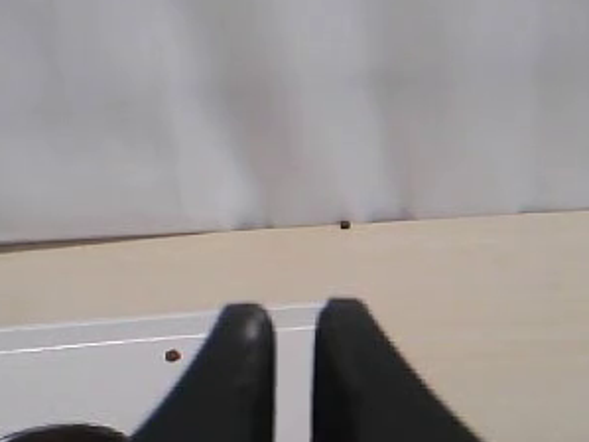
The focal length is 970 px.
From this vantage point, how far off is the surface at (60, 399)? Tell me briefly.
54.6 cm.

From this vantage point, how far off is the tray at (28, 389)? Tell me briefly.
55.8 cm.

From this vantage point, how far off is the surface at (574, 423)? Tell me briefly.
50.4 cm.

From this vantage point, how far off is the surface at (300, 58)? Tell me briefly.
67.6 cm.

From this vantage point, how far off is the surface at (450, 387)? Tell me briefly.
53.9 cm.

